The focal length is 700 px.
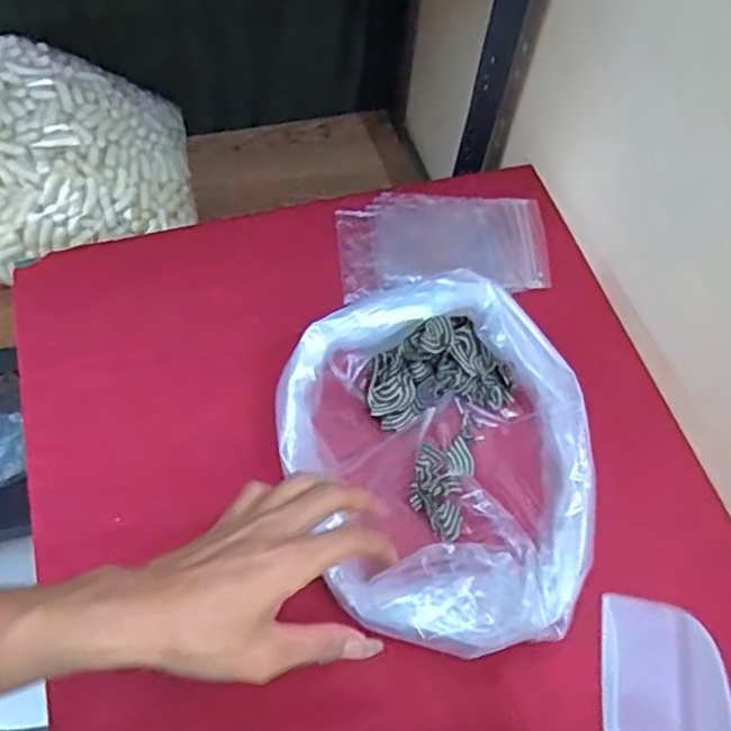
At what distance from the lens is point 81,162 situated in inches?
27.98

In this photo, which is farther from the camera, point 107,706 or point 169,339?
point 169,339

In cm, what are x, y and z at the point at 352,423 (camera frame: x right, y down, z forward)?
(-1.0, 4.4, 53.2)

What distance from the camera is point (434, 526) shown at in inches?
20.00

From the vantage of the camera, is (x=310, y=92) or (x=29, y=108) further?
(x=310, y=92)

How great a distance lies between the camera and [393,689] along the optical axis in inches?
17.79

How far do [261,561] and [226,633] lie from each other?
0.124 feet

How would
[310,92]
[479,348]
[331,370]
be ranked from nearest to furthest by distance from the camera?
1. [331,370]
2. [479,348]
3. [310,92]

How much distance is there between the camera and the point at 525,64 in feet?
2.255

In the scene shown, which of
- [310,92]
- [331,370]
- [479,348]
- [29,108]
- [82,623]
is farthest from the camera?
[310,92]

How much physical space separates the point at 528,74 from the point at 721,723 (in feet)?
1.920

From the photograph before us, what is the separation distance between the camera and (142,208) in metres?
0.753

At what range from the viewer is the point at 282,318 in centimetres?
57.3

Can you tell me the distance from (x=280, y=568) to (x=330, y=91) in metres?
0.825

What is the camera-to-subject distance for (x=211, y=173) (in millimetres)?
953

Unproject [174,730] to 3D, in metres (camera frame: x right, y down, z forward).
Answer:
(-0.119, 0.228, 0.435)

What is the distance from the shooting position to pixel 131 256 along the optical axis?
61.6 cm

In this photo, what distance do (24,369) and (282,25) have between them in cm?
54.0

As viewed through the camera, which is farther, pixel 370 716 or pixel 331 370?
pixel 331 370

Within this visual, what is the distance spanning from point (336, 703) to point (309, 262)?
347 mm

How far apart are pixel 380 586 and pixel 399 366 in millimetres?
174

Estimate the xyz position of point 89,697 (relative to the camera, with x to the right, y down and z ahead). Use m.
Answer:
(-0.171, 0.206, 0.432)
